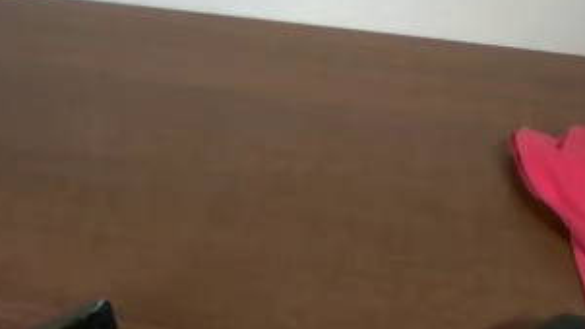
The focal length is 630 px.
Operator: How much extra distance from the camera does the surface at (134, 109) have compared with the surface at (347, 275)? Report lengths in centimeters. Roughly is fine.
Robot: 15 centimeters.
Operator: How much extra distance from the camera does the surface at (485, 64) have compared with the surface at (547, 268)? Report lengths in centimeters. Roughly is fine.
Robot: 22 centimeters.
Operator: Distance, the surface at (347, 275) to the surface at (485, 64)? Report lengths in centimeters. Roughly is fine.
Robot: 30 centimeters.
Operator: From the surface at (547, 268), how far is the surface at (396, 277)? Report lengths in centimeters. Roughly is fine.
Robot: 9 centimeters.
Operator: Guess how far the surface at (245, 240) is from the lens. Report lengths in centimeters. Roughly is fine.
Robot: 38 centimeters.
